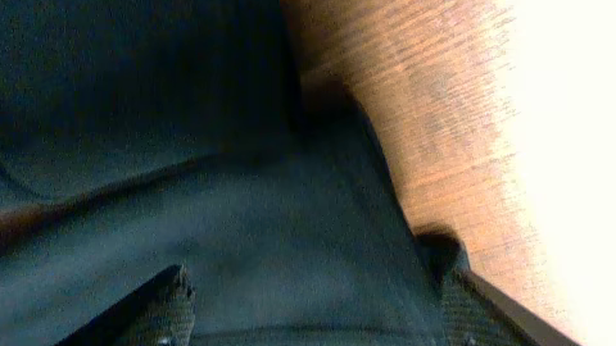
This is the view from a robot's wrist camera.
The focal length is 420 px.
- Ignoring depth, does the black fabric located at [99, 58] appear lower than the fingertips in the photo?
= no
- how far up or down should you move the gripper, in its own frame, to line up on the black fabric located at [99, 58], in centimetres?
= up: 4.8
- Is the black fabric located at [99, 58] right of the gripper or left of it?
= left
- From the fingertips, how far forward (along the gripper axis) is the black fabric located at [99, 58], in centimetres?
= 2.2
